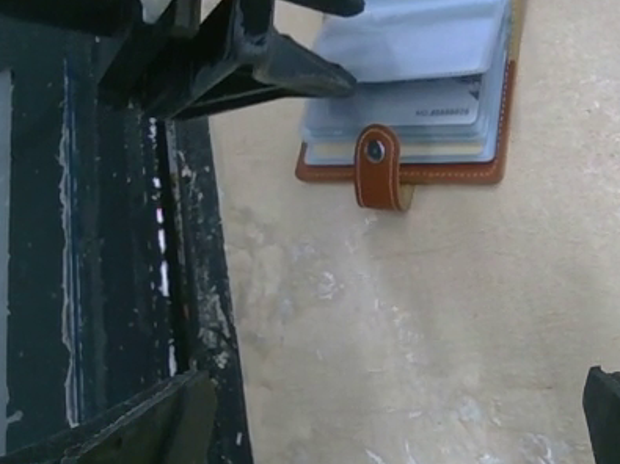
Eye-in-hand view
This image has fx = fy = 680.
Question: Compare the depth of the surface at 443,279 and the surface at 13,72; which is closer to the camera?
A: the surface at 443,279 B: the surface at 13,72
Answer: A: the surface at 443,279

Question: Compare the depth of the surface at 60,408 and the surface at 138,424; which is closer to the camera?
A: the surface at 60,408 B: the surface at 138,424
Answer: B: the surface at 138,424

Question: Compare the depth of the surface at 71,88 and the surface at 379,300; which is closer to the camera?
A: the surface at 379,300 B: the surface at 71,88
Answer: A: the surface at 379,300

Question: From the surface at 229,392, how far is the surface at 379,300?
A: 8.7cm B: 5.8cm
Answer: A: 8.7cm

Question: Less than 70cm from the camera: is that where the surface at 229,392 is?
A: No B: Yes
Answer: B: Yes

